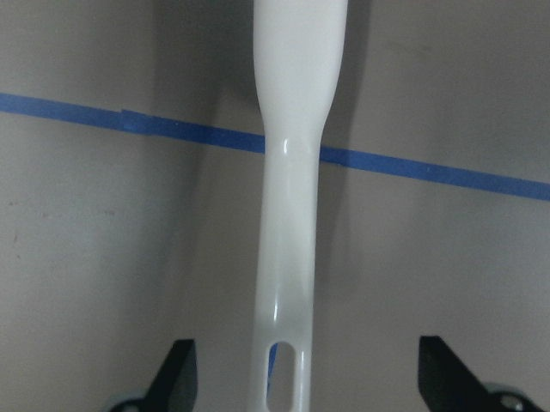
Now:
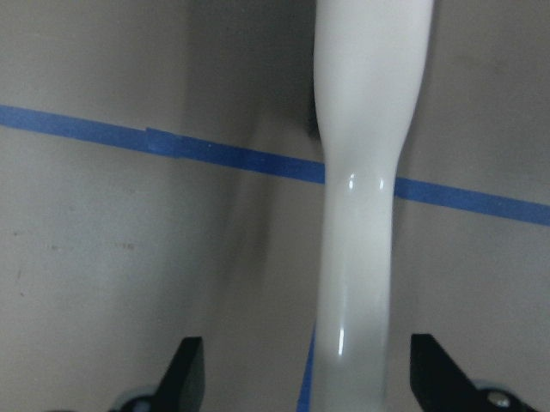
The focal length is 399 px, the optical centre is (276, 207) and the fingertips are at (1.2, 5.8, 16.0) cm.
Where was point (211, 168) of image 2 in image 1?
[180, 143]
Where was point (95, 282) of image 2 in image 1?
[82, 244]
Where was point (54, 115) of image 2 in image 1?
[41, 100]
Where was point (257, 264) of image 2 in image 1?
[221, 225]
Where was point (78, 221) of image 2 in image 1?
[65, 191]
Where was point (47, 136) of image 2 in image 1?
[35, 119]
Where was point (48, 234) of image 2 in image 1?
[39, 204]
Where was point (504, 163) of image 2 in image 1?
[430, 134]
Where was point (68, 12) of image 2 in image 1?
[49, 9]
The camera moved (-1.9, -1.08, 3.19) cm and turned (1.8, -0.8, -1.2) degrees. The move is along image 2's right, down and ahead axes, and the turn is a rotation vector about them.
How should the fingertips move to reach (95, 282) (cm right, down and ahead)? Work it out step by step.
In image 1: (82, 244)
Lens distortion: small
Without the rotation = (82, 244) rotated by (-1.8, 0.8, 1.2) degrees = (87, 252)
Disparity in y = 252 - 282 = -30 px
Pixels from centre = 252 - 207 = 45 px
Depth = (focal length * move down - pixels from centre * move ahead) / disparity = (399 * (-1.08) - 45 * 3.19) / (-30) = (-430.92 - 143.55) / (-30) = -574.47 / (-30) = 19.1 cm
Right of the camera = (x - centre x) * depth / focal length = (95 - 276) * 19.1 / 399 = -8.7 cm
Down from the camera = (y - centre y) * depth / focal length = (282 - 207) * 19.1 / 399 = 3.6 cm
Offset = (right, down, depth) - fingertips = (-8.7, 3.6, 19.1) - (1.2, 5.8, 16.0) = (-9.9, -2.2, 3.1) cm
Between the fingers? no
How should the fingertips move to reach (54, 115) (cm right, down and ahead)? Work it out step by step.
In image 1: (41, 100)
Lens distortion: small
Without the rotation = (41, 100) rotated by (-1.8, 0.8, 1.2) degrees = (52, 109)
Disparity in y = 109 - 115 = -6 px, too small to triangulate
Estimated depth: about 18.4 cm
Right of the camera = (x - centre x) * depth / focal length = (54 - 276) * 18.4 / 399 = -10.2 cm
Down from the camera = (y - centre y) * depth / focal length = (115 - 207) * 18.4 / 399 = -4.2 cm
Offset = (right, down, depth) - fingertips = (-10.2, -4.2, 18.4) - (1.2, 5.8, 16.0) = (-11.4, -10.0, 2.4) cm
Between the fingers? no
